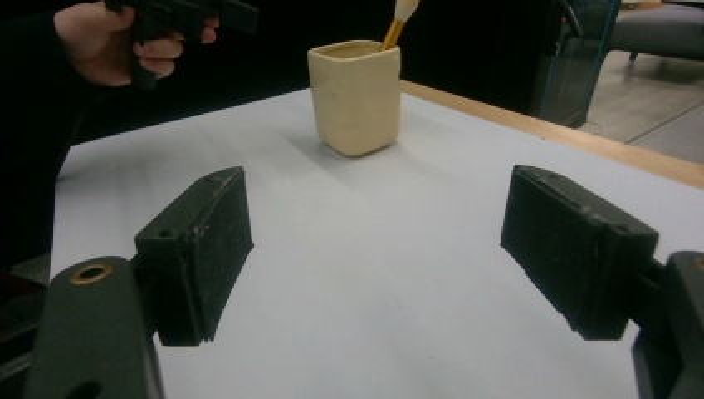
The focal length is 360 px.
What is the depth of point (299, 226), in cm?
31.8
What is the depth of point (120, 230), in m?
0.333
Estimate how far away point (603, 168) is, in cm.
36.3
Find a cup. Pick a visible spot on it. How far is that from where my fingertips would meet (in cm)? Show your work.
Where the fingertips would meet: at (380, 220), depth ≈ 11.2 cm
Cup: at (356, 70), depth ≈ 35.9 cm
Forward = object depth − fingertip depth = 35.9 − 11.2 = 24.7 cm
Right of the fingertips ≈ -0.4 cm
Down from the fingertips ≈ -13.4 cm
Total distance = √(forward² + right² + down²) = √(24.7² + (-0.4)² + (-13.4)²) = 28.1 cm
